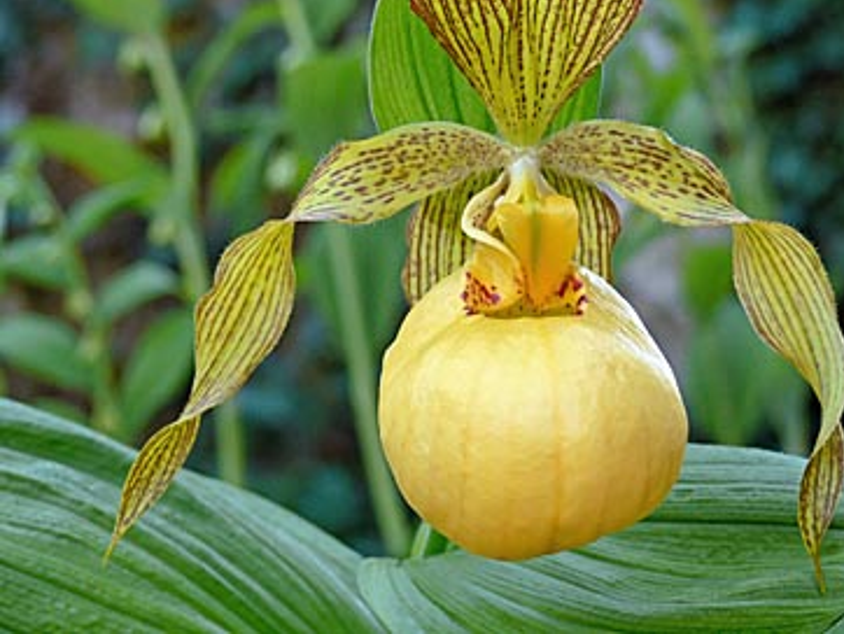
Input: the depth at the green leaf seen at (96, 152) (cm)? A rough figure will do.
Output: 52
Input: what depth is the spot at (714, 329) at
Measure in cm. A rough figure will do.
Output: 56
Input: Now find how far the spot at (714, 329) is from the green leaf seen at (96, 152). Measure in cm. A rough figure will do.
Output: 18
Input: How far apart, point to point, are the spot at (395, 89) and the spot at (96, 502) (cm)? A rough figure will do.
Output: 7
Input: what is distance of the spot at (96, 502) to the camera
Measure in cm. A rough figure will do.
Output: 25
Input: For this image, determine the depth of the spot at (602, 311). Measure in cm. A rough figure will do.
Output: 26
